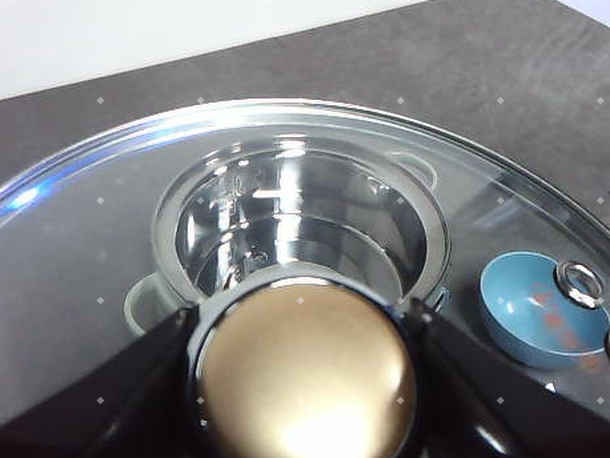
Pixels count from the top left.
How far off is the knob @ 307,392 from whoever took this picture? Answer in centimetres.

10.0

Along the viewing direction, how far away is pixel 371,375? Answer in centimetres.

10.3

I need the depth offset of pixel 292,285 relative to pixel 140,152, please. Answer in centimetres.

-8.8

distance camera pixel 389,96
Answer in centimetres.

85.7

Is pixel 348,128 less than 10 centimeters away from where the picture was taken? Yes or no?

No.

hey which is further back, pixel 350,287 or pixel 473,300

pixel 473,300

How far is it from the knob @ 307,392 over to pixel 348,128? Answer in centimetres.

12.9

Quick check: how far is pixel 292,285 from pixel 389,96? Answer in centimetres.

78.2

